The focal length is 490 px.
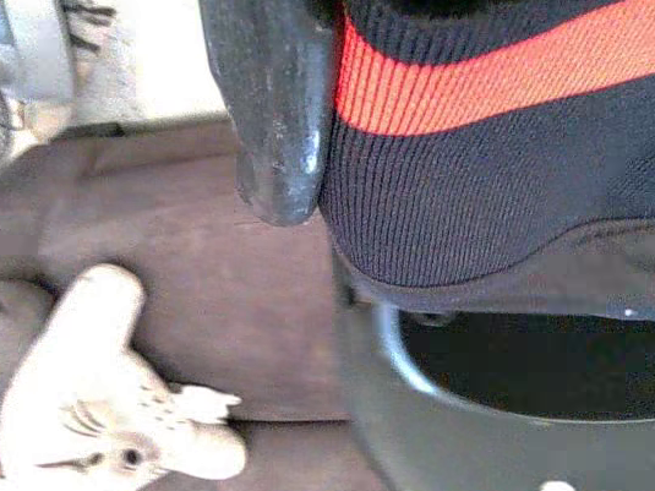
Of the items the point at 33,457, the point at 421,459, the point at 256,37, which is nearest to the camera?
the point at 256,37

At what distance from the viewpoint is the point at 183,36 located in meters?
0.807

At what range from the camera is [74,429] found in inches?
24.48

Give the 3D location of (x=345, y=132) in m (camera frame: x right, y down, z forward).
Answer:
(0.002, -0.015, 0.067)

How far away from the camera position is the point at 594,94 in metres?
0.072

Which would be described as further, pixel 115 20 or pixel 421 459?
pixel 115 20

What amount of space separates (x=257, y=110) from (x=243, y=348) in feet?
2.194

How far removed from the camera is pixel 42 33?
2.453 feet

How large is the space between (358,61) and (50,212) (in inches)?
28.06

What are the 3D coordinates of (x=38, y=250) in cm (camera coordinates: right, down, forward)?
(-38.9, 0.6, 64.1)

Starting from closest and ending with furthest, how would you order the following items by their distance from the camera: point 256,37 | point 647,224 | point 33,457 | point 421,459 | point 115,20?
point 256,37
point 647,224
point 421,459
point 33,457
point 115,20

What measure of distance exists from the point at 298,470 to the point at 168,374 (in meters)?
0.301

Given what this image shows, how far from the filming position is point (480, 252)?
3.94 inches

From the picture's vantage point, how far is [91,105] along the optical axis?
89.4 centimetres

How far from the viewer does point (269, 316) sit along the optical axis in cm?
65.5

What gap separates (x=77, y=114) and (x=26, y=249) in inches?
14.52

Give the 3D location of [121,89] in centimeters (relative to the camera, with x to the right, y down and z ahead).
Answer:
(-37.4, -28.3, 87.1)

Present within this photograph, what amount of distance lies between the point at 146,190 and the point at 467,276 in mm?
601

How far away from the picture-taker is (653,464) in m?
0.346

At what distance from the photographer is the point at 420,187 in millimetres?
76

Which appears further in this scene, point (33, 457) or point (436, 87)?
point (33, 457)

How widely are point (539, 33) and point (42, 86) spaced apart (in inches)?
36.92

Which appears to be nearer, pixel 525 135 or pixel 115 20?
pixel 525 135
